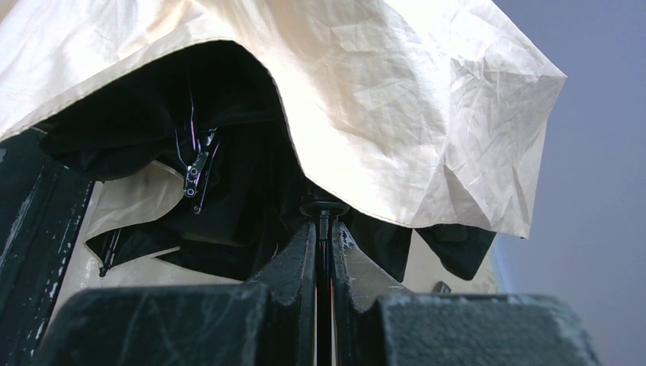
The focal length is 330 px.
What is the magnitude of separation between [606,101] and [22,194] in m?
0.85

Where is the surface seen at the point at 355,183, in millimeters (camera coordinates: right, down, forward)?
(10, -2, 131)

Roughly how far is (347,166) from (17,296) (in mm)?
477

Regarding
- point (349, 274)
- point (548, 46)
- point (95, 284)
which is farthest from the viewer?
point (548, 46)

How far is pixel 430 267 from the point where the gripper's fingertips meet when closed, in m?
0.51

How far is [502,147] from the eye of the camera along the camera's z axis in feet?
0.58

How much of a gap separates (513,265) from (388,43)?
639mm

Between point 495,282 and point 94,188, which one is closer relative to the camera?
point 94,188

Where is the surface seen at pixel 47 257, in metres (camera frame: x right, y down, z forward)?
(-0.360, 0.089, 0.417)

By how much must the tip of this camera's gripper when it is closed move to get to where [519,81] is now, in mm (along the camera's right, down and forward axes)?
(99, -80, 20)

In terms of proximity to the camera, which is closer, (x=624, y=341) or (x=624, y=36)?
(x=624, y=341)

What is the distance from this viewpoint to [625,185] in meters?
0.47

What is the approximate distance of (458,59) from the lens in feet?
0.47

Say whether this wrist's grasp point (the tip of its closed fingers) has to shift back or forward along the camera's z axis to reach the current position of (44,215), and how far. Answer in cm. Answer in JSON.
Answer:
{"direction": "forward", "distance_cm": 28.9}

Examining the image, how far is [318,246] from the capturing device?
4.35 inches

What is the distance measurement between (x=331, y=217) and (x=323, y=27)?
74 mm

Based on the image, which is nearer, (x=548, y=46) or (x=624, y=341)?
(x=624, y=341)

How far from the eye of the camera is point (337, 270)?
0.09 m

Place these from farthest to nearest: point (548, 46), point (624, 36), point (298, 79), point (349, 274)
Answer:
1. point (548, 46)
2. point (624, 36)
3. point (298, 79)
4. point (349, 274)

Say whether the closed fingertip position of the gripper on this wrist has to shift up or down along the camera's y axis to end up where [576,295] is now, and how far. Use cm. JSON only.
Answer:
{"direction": "down", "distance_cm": 14.4}

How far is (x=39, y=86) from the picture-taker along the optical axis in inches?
4.23

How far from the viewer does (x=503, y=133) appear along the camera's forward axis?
174 millimetres

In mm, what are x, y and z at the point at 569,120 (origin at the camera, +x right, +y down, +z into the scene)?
(407, -114, 555)

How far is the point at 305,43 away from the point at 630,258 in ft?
1.83

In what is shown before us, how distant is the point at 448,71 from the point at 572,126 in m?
0.55

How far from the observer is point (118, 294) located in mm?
34

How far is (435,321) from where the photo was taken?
0.104ft
